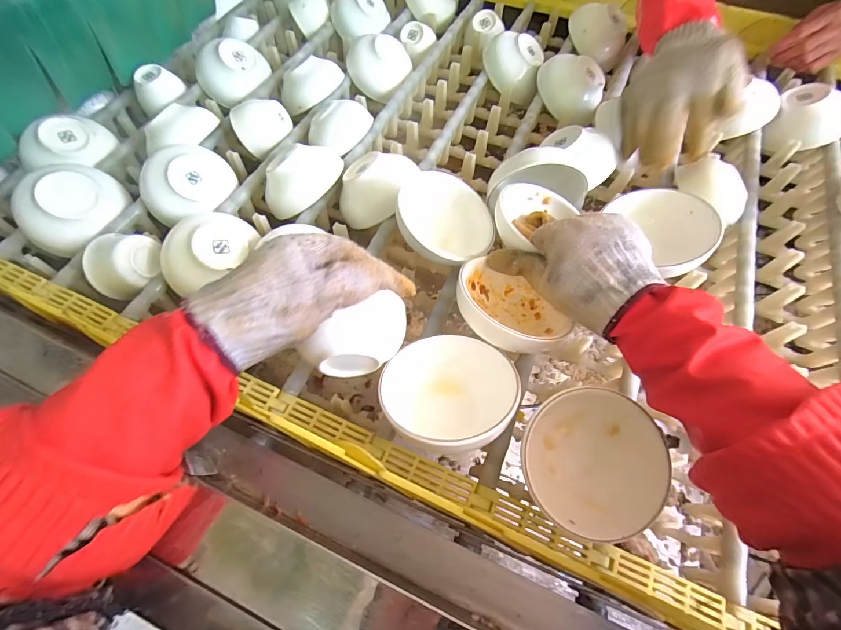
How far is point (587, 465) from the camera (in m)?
0.298
